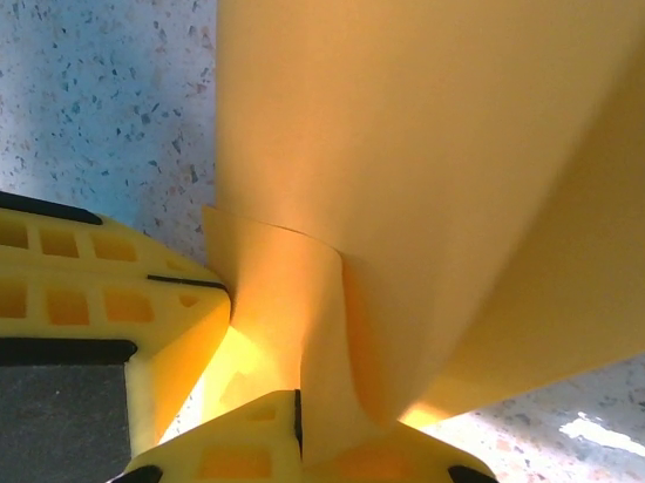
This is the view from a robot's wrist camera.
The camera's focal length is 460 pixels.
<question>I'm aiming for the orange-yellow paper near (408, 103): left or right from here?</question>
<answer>right</answer>
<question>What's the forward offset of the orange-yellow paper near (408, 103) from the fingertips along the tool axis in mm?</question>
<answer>18</answer>
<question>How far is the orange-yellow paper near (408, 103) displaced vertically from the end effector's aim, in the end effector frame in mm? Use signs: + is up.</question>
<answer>+59</answer>
